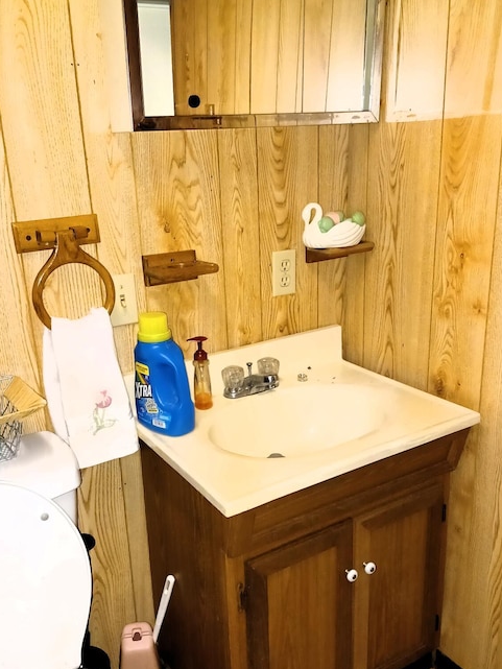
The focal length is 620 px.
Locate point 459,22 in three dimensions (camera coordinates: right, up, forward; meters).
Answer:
(0.44, 0.66, 1.34)

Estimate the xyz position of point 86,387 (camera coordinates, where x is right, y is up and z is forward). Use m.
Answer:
(-0.36, -0.12, 1.35)

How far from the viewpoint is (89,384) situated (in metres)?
1.35

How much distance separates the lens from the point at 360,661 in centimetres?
147

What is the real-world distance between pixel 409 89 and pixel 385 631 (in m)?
1.32

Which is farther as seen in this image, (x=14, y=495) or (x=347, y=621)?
(x=347, y=621)

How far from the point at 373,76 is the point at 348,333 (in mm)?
685

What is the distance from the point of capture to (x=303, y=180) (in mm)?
1639

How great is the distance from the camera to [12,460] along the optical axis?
1216 mm

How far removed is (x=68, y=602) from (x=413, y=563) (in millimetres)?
832

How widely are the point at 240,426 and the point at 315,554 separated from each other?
35cm

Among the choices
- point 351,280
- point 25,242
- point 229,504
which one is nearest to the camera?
point 229,504

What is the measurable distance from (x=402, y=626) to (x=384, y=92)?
1.34 meters

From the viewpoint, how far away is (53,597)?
3.80ft

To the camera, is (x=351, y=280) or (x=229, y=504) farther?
(x=351, y=280)

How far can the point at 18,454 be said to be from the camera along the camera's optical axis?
1.25 meters

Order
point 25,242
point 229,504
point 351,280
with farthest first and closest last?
point 351,280 → point 25,242 → point 229,504

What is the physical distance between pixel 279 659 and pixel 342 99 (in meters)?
1.31

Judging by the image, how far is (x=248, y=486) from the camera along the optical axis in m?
1.15

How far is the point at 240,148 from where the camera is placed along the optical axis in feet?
5.01

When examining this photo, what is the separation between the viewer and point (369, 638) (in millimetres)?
1485

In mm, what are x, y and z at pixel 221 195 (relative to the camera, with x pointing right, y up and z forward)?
(-72, 339, 1530)

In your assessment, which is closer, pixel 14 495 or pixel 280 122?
pixel 14 495
